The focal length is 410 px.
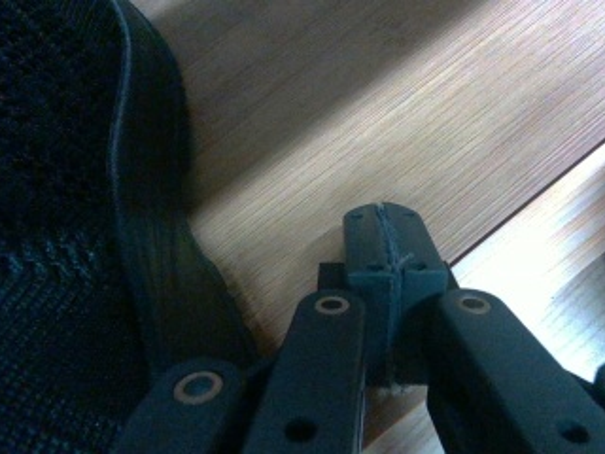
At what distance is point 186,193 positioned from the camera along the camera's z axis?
0.144 metres

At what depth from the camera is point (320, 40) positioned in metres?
0.148

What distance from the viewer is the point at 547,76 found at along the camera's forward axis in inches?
4.58

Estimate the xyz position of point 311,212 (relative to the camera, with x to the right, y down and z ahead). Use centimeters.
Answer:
(0.3, -0.4, 12.6)

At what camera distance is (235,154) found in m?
0.143

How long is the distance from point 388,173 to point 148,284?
72mm

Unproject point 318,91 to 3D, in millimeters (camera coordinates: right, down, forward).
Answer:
(6, -46, 140)

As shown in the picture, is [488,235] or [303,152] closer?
[488,235]

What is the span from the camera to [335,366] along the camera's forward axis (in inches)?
2.29

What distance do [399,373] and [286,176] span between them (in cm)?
7.3

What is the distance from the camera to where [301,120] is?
139mm

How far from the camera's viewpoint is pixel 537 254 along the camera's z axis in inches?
4.01

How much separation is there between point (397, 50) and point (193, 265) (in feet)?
0.317

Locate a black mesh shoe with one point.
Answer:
[25, 190]

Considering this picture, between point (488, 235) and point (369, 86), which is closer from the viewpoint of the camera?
point (488, 235)

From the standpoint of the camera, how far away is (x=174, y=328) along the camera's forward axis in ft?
0.291

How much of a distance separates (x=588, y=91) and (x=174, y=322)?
126 mm

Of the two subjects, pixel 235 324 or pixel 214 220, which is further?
pixel 214 220
